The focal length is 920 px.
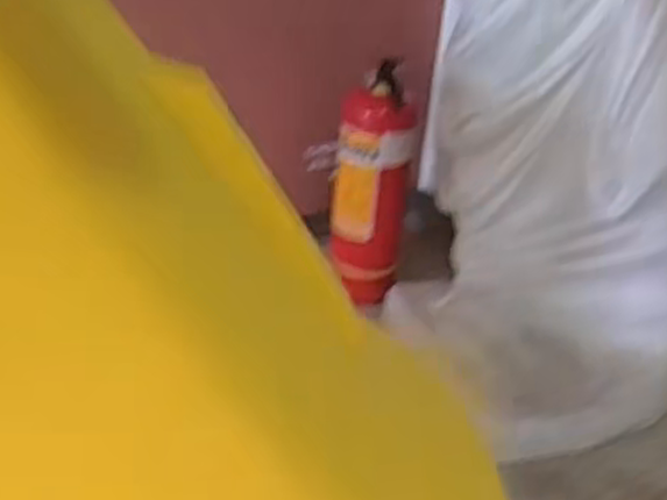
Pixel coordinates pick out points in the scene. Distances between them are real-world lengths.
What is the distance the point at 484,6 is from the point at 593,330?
18.64 inches

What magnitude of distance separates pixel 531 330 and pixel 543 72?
0.379 meters

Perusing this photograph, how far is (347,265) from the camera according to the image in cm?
157.5

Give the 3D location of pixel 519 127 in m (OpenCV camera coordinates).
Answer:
(0.251, -0.166, 1.230)

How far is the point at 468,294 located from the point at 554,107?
332 mm

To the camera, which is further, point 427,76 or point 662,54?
point 427,76

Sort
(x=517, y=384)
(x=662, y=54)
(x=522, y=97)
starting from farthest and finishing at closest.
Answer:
(x=517, y=384), (x=522, y=97), (x=662, y=54)

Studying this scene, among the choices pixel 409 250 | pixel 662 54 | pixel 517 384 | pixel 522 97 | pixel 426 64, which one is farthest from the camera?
pixel 409 250

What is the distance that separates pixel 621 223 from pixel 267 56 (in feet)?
2.685

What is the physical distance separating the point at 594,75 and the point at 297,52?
27.80 inches

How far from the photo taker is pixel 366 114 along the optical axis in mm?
1462

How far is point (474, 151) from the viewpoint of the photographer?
1.295m

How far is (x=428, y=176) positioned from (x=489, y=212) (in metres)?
0.523

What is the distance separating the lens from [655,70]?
3.630 feet

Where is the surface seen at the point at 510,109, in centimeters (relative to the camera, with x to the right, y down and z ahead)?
(23.8, -18.8, 122.5)

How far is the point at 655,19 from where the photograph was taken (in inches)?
42.68

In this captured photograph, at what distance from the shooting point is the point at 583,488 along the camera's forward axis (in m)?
1.288

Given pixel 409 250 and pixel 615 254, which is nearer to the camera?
pixel 615 254

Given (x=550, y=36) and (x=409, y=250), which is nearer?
(x=550, y=36)

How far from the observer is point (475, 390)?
4.576ft

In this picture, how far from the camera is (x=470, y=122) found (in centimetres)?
128.1

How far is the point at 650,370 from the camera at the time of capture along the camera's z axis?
129.1cm

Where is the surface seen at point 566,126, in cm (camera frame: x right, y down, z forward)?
(30.6, -16.3, 119.6)
